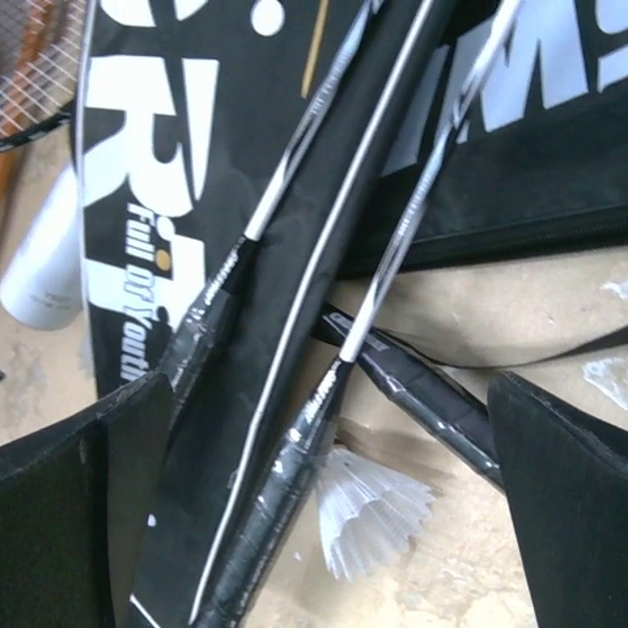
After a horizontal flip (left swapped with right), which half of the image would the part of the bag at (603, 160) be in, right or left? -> left
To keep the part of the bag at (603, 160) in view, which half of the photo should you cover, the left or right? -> left
